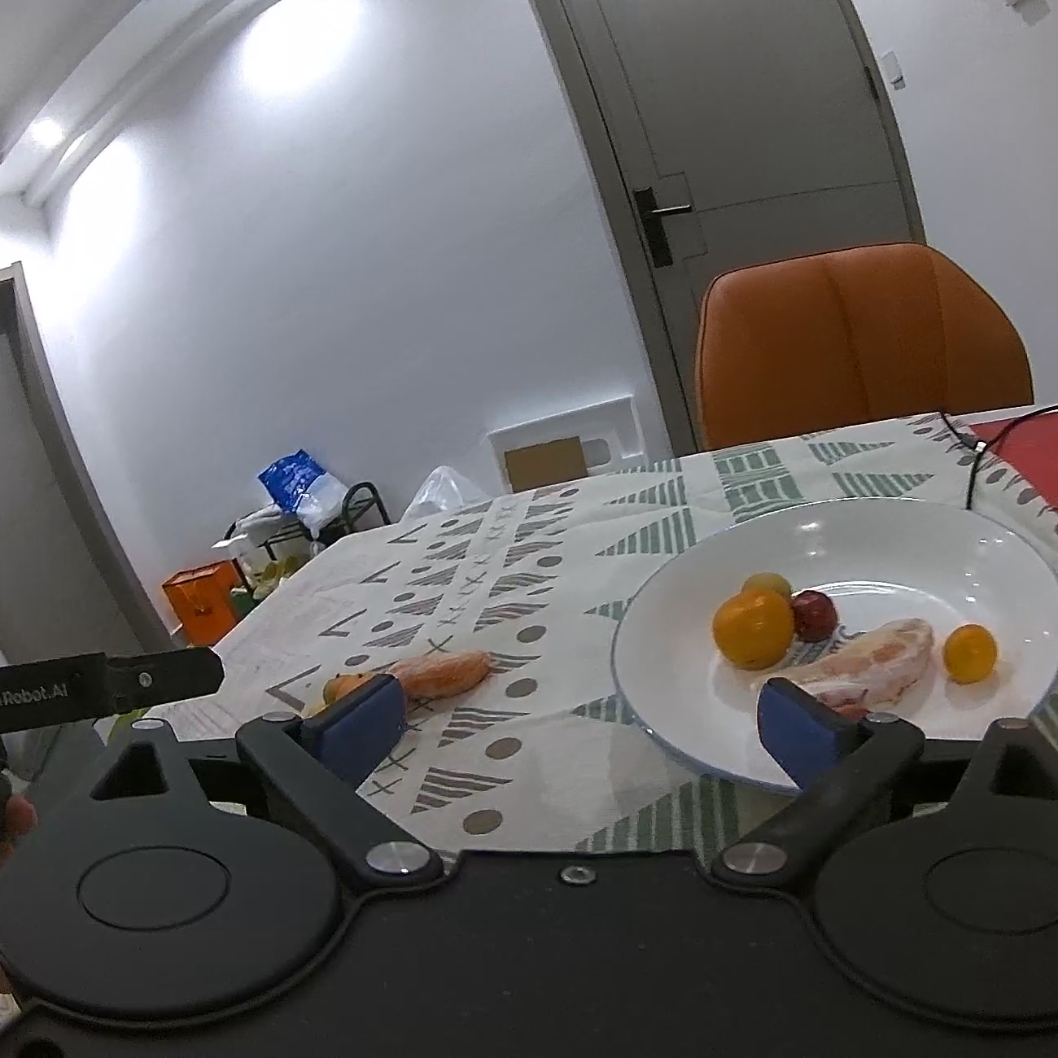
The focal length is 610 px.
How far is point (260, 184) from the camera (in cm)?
156.5
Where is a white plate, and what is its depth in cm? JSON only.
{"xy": [893, 560], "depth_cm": 28.8}
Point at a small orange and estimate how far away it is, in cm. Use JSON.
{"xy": [753, 626], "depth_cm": 26.0}
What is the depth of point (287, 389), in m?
1.888
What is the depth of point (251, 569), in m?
2.025
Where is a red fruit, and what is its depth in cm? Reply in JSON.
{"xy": [815, 611], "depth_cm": 26.6}
